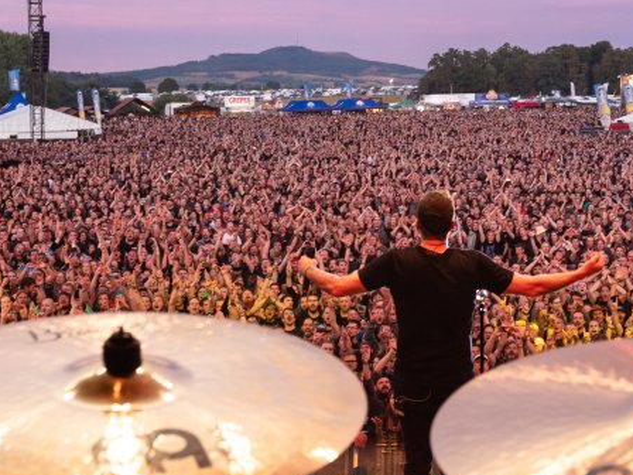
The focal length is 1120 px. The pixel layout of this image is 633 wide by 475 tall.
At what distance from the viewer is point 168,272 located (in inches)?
561

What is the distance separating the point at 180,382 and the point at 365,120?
59.3 meters

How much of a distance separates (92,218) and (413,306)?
13740 millimetres

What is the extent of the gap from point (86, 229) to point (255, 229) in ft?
9.14

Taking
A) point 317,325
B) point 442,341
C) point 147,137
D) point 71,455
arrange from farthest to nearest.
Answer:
point 147,137 → point 317,325 → point 442,341 → point 71,455

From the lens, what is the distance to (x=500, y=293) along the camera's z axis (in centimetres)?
467

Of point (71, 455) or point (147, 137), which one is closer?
point (71, 455)

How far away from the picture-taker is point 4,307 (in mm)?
11018

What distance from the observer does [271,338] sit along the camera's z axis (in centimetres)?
325

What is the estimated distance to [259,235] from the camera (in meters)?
15.7

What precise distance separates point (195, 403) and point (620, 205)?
673 inches

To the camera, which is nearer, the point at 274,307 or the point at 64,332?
the point at 64,332

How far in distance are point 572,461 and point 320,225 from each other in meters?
14.7

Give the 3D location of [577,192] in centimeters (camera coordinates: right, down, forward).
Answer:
(496, -84, 2104)

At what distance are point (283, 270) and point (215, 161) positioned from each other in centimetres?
1836

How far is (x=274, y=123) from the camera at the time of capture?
6050 cm

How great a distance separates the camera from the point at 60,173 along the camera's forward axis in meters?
28.8

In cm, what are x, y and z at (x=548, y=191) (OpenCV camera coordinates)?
(454, -90, 2164)

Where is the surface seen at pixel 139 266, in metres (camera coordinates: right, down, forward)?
(-2.20, 0.36, 13.99)

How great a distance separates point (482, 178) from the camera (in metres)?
25.5

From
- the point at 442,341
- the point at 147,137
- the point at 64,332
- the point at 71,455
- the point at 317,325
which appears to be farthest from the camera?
the point at 147,137

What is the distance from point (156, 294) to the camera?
11470 mm

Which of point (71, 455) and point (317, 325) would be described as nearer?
point (71, 455)
